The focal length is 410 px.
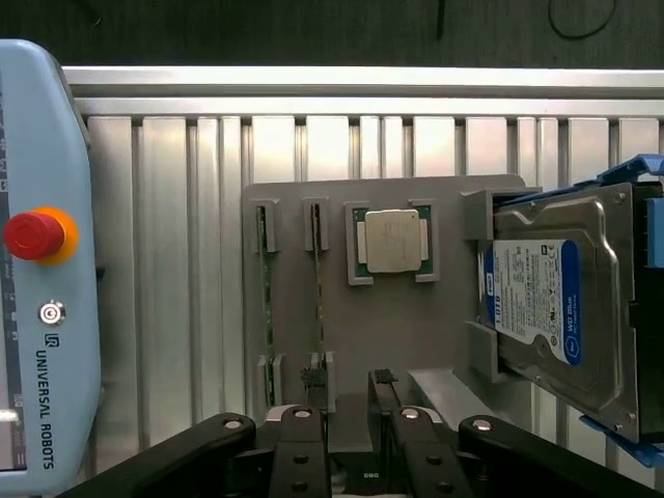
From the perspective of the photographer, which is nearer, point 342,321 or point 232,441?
point 232,441

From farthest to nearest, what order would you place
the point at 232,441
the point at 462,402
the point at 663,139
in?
the point at 663,139
the point at 462,402
the point at 232,441

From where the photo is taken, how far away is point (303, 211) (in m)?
0.295

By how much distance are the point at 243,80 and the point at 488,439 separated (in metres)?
0.284

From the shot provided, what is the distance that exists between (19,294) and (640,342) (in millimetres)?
336

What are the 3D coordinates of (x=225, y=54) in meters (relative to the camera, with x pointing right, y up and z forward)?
(-0.294, 0.556, 1.131)

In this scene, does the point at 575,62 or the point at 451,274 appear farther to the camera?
the point at 575,62

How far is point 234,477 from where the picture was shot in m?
0.095

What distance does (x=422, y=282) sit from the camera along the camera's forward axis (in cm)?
29.9

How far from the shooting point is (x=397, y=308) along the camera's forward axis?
299 mm

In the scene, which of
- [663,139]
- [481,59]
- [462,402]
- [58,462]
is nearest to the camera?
[462,402]

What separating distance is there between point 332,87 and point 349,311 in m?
0.166

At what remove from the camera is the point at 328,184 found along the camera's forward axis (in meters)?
0.296

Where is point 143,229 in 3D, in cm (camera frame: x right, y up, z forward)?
(-13.8, 1.8, 30.0)

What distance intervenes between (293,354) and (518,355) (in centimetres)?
14.9

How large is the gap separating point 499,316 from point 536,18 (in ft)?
4.184

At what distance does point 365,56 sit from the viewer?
1151 millimetres

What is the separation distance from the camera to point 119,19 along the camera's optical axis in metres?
1.122

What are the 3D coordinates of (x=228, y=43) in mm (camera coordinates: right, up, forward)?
(-286, 589, 1132)

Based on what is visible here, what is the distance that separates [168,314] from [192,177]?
103mm

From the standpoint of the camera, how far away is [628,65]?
1202mm

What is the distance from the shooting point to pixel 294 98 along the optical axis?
0.302 m

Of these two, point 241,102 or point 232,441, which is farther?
point 241,102
